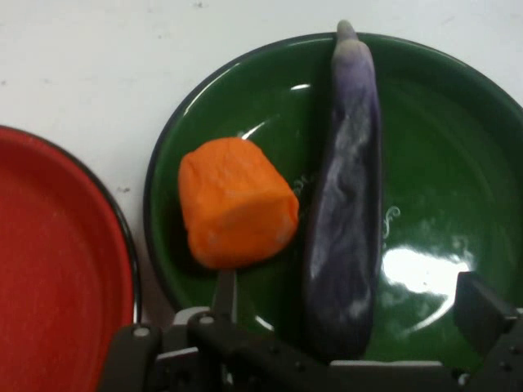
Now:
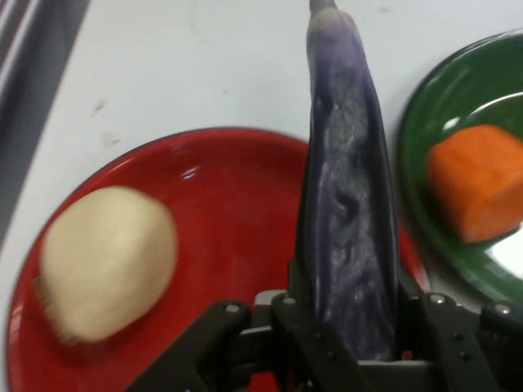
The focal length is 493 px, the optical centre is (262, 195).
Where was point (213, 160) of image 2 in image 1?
out of view
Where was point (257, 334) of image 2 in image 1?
moved
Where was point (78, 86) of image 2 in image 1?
out of view
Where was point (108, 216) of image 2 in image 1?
out of view
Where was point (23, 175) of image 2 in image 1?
out of view
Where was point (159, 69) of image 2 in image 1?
out of view
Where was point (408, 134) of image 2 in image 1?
[169, 141]
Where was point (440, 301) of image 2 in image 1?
on the gripper
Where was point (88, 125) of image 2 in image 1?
out of view
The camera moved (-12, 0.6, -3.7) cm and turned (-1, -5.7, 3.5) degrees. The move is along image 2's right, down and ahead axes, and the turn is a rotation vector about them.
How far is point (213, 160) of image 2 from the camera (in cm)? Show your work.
Same point in image 1: out of view, so can't triangulate
Estimated depth: about 34.7 cm
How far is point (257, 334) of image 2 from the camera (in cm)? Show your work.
Same point in image 1: it moved, so can't triangulate
Estimated depth: about 13.2 cm
